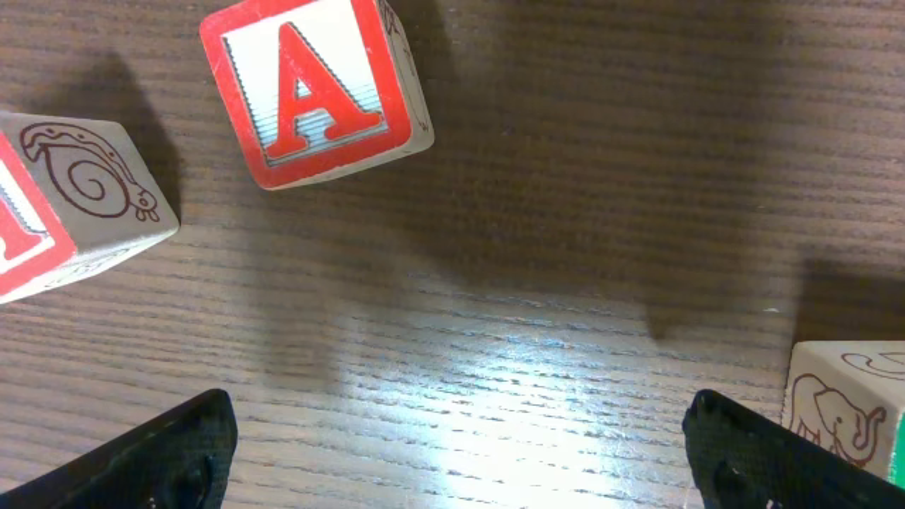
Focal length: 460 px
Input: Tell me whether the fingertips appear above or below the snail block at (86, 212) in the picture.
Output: Below.
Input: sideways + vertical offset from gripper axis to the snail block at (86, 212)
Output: Left: 7.3 centimetres, up: 4.0 centimetres.
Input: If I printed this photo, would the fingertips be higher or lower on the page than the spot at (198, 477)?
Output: Higher.
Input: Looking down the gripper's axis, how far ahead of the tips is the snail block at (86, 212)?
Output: 1.5 centimetres.
